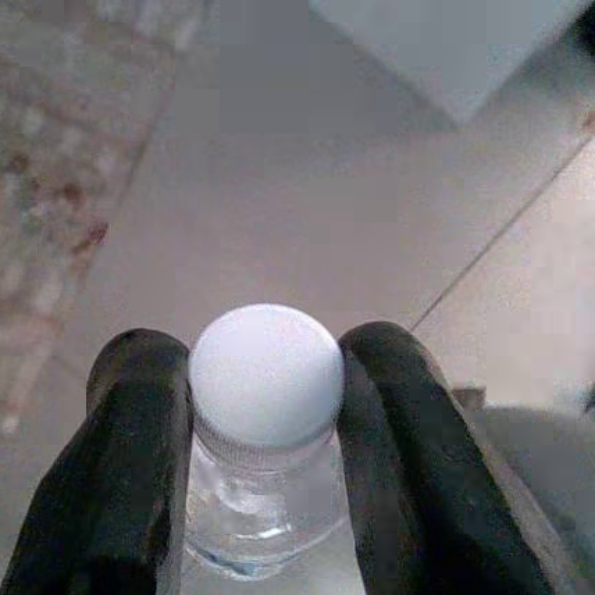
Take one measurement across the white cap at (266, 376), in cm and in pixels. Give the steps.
Physical size ~ 2.7 cm
Edge pixels: (266, 305), (266, 463)
Size in the image = 463 - 305 = 158 px
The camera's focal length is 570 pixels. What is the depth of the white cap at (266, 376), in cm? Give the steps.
Distance = focal length * physical size / size in the image = 570 * 2.7 / 158 = 9.7 cm
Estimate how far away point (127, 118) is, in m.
0.651
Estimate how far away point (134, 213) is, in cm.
65.6
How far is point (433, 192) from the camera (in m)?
0.610
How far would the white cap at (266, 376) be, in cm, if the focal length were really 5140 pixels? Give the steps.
Distance = focal length * physical size / size in the image = 5140 * 2.7 / 158 = 87.8 cm
